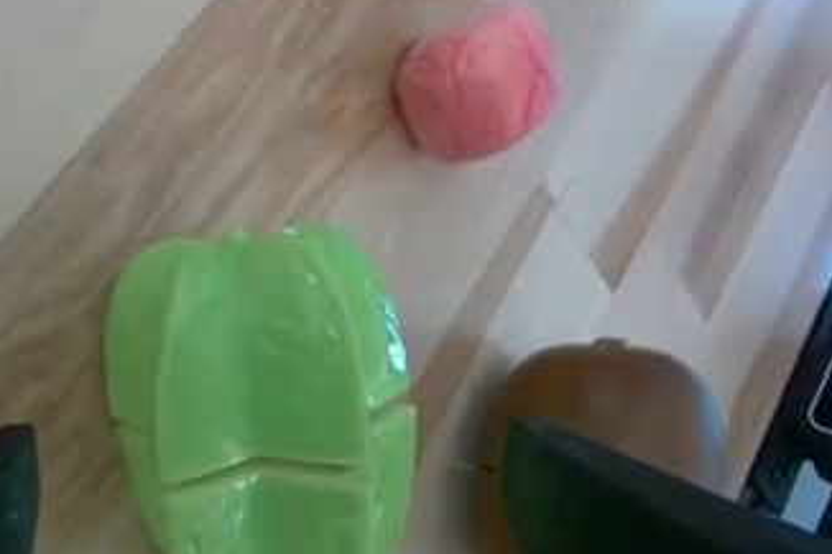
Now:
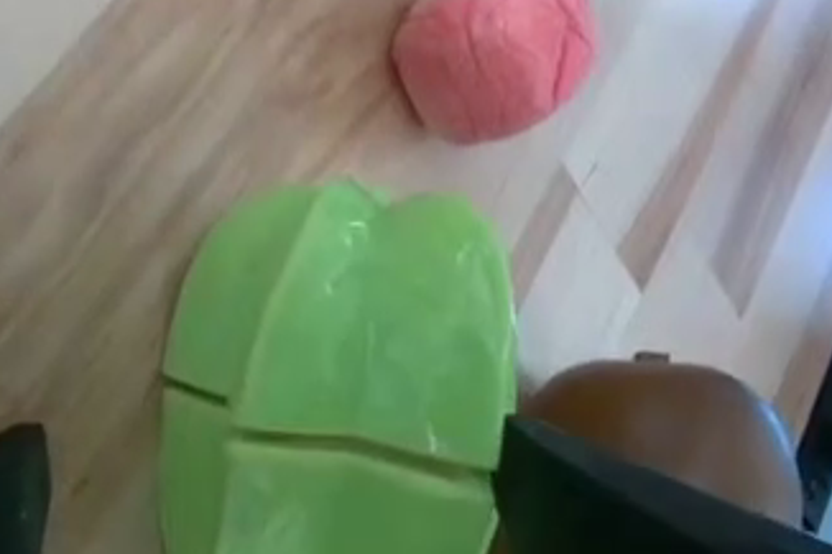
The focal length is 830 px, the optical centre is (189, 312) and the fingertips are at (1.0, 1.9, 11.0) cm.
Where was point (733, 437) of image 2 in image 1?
[671, 410]
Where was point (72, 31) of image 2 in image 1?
[139, 71]
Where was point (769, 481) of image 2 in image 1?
[701, 450]
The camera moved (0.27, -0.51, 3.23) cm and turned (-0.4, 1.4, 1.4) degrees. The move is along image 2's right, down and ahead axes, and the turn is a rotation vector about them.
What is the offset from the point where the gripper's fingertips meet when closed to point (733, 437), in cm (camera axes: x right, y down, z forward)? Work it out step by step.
Same point in image 1: (671, 410)
Lens distortion: small
Without the rotation = (671, 410) rotated by (0.4, -1.4, -1.4) degrees = (646, 391)
Parallax in x = 646 − 733 = -87 px
Pixels from centre = 646 − 189 = 457 px
Depth = (focal length × move right − pixels from centre × move ahead) ÷ parallax = (830 × 0.27 − 457 × 3.23) ÷ (-87) = (224.1 − 1476.11) ÷ (-87) = -1252.01 ÷ (-87) = 14.4 cm
Right of the camera = (x − centre x) × depth ÷ focal length = (733 − 189) × 14.4 ÷ 830 = 9.4 cm
Down from the camera = (y − centre y) × depth ÷ focal length = (437 − 312) × 14.4 ÷ 830 = 2.2 cm
From the fingertips = (right, down, depth) − fingertips = (9.4, 2.2, 14.4) − (1.0, 1.9, 11.0) = (8.4, 0.3, 3.4) cm
Between the fingers? no
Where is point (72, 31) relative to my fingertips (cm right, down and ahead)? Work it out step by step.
Same point in image 1: (139, 71)
Lens distortion: small
Without the rotation = (139, 71) rotated by (0.4, -1.4, -1.4) degrees = (113, 66)
Parallax in x = 113 − 72 = 41 px
Pixels from centre = 113 − 189 = -76 px
Depth = (focal length × move right − pixels from centre × move ahead) ÷ parallax = (830 × 0.27 − (-76) × 3.23) ÷ 41 = (224.1 − (-245.48)) ÷ 41 = 469.58 ÷ 41 = 11.5 cm
Right of the camera = (x − centre x) × depth ÷ focal length = (72 − 189) × 11.5 ÷ 830 = -1.6 cm
Down from the camera = (y − centre y) × depth ÷ focal length = (31 − 312) × 11.5 ÷ 830 = -3.9 cm
From the fingertips = (right, down, depth) − fingertips = (-1.6, -3.9, 11.5) − (1.0, 1.9, 11.0) = (-2.6, -5.8, 0.5) cm
Between the fingers? no
